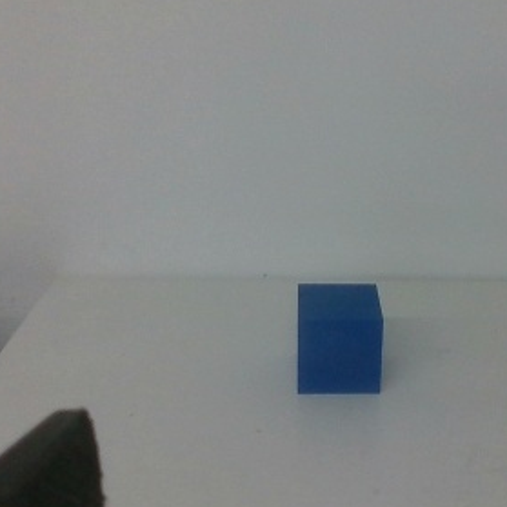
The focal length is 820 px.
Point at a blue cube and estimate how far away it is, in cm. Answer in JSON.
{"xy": [342, 338], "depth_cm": 47.8}
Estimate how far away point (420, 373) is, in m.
0.521
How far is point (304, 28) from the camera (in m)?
0.579
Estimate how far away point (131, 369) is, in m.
0.527
